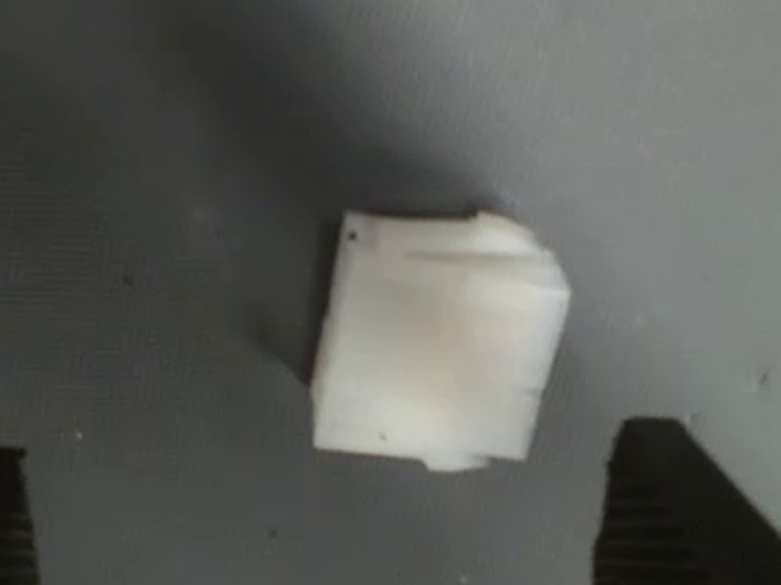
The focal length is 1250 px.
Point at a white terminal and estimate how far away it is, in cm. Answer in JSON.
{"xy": [437, 340], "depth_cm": 13.7}
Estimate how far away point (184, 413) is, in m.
0.153
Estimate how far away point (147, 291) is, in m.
0.146
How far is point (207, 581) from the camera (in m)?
0.164
